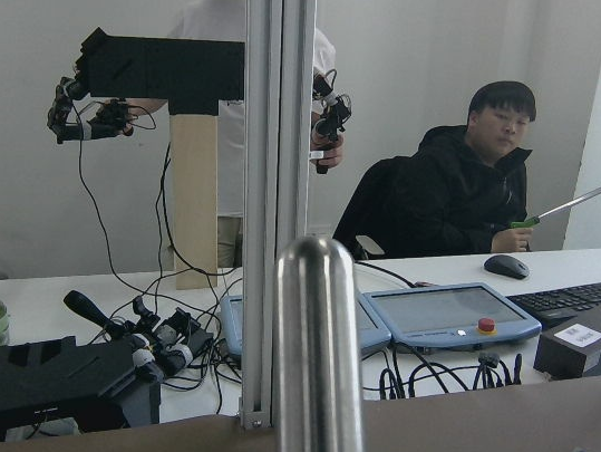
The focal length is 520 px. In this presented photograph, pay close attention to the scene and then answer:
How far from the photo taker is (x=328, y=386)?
0.103 metres

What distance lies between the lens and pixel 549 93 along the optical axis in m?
2.195

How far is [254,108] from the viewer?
491 millimetres

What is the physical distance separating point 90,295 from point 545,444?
0.911 meters

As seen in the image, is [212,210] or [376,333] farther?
[212,210]

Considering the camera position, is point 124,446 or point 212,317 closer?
point 124,446

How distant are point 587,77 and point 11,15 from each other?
91.29 inches

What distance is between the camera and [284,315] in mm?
111

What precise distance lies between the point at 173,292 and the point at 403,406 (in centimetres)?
65.9

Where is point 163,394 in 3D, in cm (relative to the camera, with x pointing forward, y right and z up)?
(82.0, -21.7, -26.7)

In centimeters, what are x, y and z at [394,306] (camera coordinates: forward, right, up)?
(108.9, 19.4, -16.7)

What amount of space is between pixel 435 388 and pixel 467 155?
1057 mm

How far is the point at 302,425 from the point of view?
101mm

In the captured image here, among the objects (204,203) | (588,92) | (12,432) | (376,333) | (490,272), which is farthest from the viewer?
(588,92)

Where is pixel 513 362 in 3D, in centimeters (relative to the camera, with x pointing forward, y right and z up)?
(94.8, 38.2, -24.4)

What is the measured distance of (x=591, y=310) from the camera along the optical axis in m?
1.017

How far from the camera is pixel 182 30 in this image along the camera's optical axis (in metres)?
1.439

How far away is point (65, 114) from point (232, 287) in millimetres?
534

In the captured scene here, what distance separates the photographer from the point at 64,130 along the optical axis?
114.8 cm

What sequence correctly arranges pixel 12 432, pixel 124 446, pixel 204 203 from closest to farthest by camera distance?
pixel 124 446, pixel 12 432, pixel 204 203

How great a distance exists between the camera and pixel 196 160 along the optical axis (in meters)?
1.092

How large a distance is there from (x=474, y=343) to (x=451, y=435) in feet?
1.256

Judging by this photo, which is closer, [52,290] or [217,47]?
[217,47]
